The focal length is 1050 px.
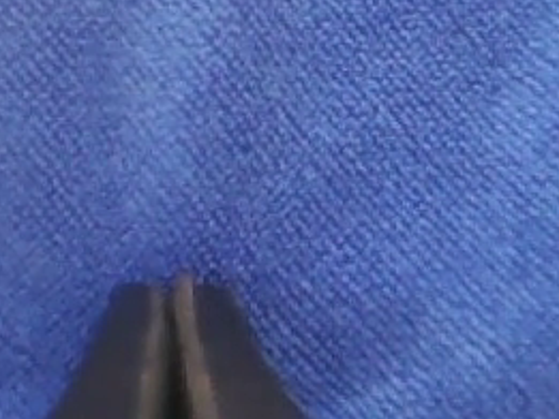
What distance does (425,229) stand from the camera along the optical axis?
0.13 m

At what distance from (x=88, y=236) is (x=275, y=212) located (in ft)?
0.07

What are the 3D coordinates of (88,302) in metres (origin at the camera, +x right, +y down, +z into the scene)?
(-0.022, 0.011, 0.123)

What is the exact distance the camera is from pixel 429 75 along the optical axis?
129 mm

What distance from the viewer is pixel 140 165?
0.410 feet

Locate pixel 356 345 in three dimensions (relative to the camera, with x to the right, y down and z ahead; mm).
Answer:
(8, 15, 124)

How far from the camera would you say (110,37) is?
12.7cm

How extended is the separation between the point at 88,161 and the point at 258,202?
0.02 meters

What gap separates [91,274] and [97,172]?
12mm

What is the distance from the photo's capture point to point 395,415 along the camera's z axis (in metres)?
0.12

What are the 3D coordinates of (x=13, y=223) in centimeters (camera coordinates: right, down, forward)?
(-3.1, 0.2, 12.4)

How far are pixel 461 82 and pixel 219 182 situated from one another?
32mm

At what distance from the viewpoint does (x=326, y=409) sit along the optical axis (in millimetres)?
123

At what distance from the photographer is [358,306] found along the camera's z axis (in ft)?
0.41

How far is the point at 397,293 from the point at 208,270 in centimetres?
2.2

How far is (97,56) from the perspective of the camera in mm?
127

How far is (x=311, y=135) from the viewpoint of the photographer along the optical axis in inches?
4.98

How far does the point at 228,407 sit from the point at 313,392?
0.03 meters
